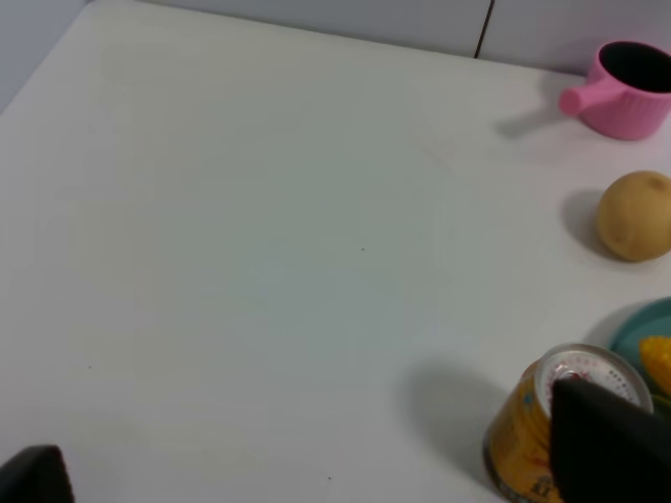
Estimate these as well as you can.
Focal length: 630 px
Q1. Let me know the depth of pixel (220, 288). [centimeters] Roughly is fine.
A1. 46cm

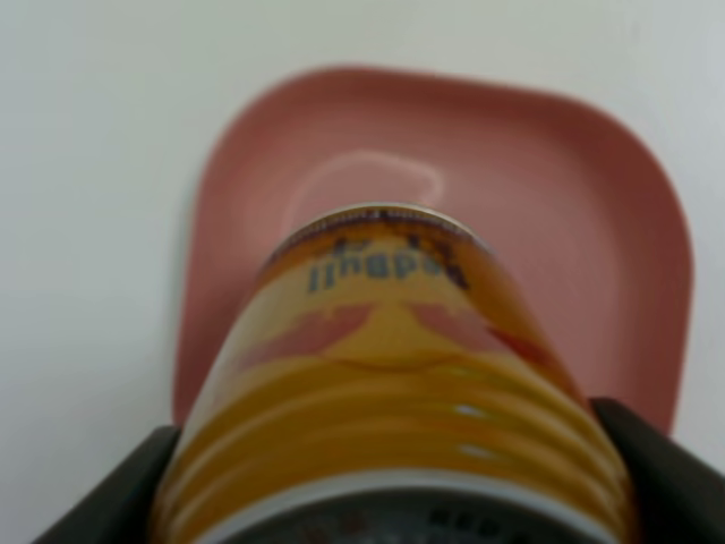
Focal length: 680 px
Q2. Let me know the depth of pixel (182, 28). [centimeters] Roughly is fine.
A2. 22cm

